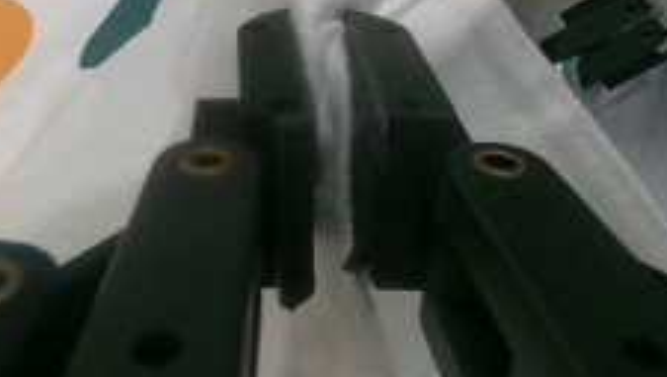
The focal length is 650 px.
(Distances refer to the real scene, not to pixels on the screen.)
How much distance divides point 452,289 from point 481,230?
1.7 centimetres

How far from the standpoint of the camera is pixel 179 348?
5.5 centimetres

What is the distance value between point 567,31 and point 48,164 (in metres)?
0.174

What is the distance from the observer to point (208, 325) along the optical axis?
56 mm

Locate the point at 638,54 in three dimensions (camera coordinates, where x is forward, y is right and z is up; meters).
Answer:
(0.206, 0.094, 0.042)

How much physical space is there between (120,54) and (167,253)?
0.612ft

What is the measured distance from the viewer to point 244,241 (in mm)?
66

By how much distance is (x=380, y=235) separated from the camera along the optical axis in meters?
0.092

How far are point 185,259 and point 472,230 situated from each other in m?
0.031

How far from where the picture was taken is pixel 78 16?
0.241 metres

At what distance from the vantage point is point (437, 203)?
0.087 m

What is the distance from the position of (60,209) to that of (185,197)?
0.140 meters

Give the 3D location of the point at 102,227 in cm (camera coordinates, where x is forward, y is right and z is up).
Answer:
(19.2, -7.0, -1.2)

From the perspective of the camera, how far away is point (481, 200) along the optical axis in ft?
0.240

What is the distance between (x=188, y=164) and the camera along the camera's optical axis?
0.079 m

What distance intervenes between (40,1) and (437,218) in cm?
21.8

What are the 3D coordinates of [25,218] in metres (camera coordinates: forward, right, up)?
(0.193, -0.096, -0.009)

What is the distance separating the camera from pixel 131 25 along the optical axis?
24.1cm
